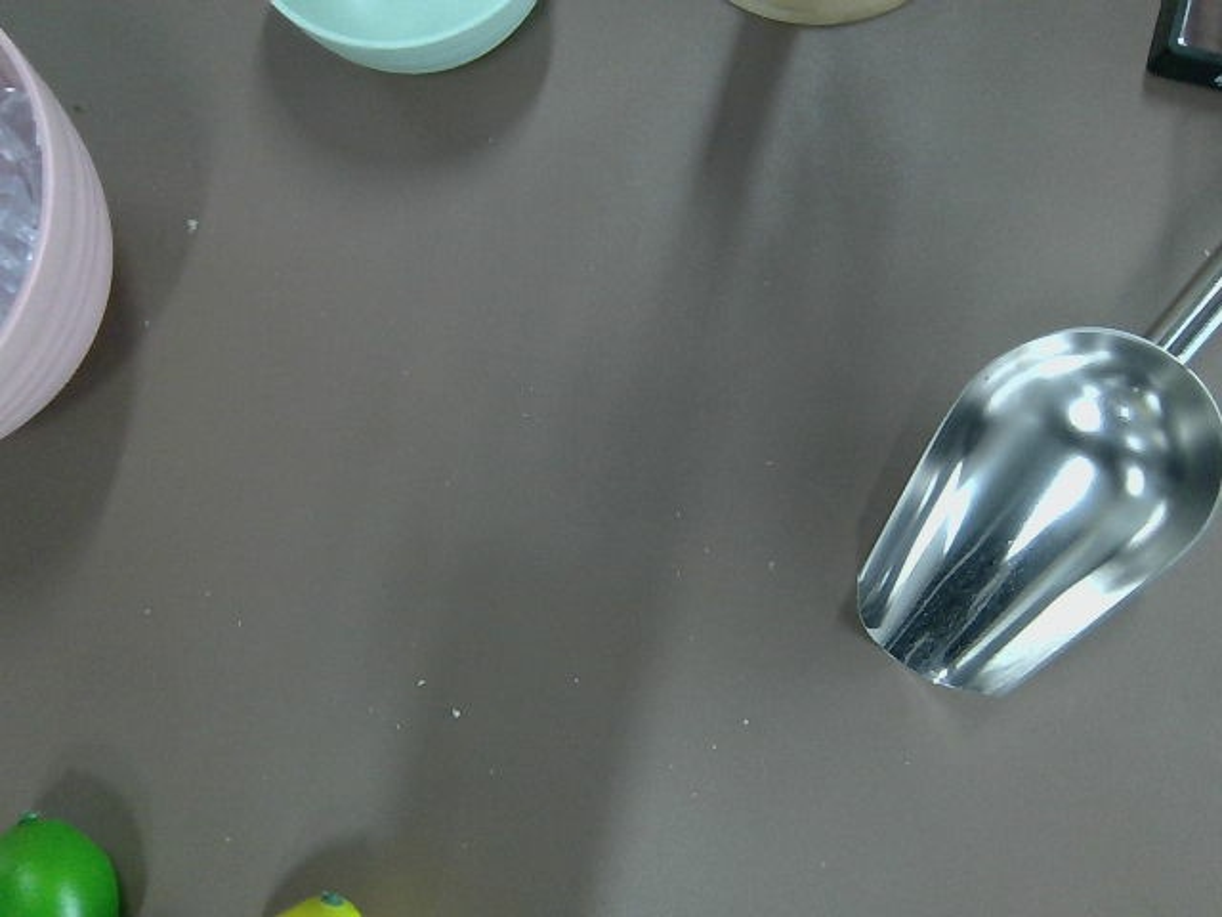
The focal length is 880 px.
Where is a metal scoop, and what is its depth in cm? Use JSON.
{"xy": [1066, 478], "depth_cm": 33.4}
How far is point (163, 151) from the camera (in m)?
0.41
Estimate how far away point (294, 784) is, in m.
0.37
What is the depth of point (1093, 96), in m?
0.38
